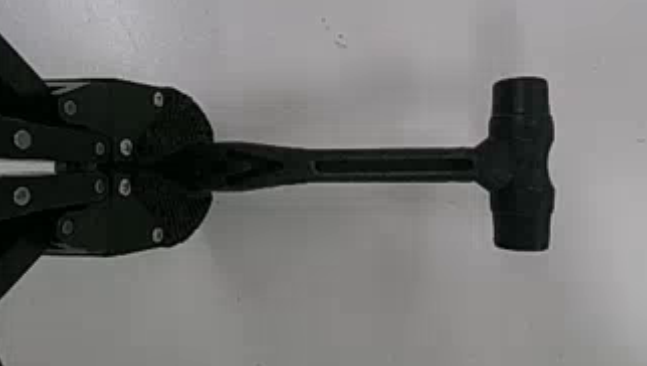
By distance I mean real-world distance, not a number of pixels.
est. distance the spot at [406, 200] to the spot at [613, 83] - 13.3 centimeters
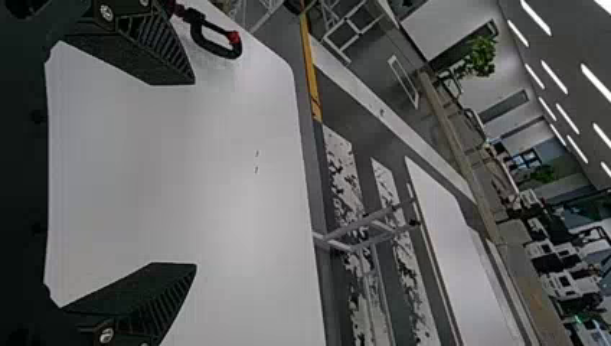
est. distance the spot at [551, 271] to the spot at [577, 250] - 110.3 centimeters
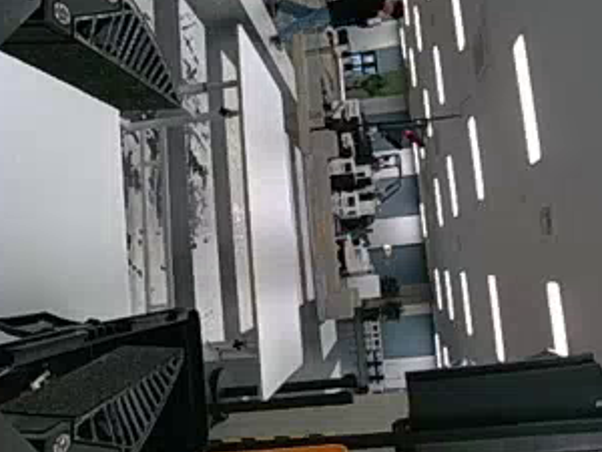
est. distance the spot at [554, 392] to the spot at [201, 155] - 237.5 centimeters
